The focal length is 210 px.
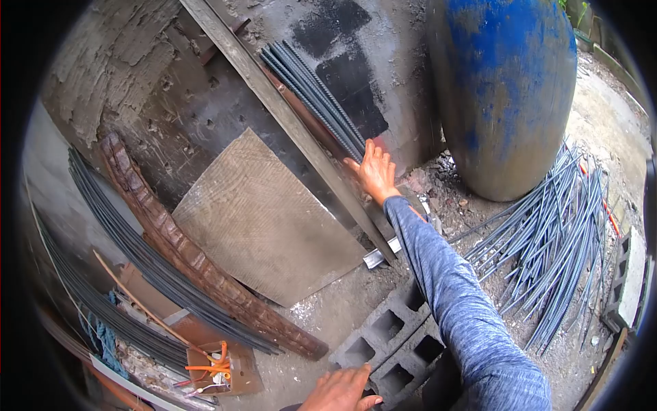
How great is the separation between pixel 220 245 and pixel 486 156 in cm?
84.6

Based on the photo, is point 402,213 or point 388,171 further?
point 388,171

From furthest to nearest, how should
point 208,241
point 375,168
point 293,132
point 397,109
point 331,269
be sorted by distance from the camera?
point 331,269 > point 397,109 > point 208,241 > point 375,168 > point 293,132

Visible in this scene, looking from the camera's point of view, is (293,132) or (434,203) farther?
(434,203)

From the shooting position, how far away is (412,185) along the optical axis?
87.2cm

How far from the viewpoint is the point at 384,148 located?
737 mm

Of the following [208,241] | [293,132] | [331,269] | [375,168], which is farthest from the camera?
[331,269]

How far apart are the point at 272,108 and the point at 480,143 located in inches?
20.77

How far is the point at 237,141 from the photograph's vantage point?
449 mm

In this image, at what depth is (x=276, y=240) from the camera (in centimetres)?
62.0

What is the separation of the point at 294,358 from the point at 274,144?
2.518 feet

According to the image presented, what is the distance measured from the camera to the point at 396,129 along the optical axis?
2.315 ft

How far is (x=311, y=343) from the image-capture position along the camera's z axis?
0.586m

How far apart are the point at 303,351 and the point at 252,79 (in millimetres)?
750

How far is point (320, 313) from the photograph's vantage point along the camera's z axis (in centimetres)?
73.2

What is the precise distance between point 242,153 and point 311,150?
7.41 inches

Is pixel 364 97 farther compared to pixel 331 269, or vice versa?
pixel 331 269

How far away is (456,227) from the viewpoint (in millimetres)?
706

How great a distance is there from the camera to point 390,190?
0.460m

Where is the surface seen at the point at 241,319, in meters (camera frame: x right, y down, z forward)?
(-0.267, 0.308, 0.468)

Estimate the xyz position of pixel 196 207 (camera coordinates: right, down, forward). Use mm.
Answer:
(-401, 1, 492)

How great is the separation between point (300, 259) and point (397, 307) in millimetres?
350

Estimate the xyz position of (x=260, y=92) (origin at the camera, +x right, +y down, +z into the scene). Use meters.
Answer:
(-0.143, -0.205, 0.319)
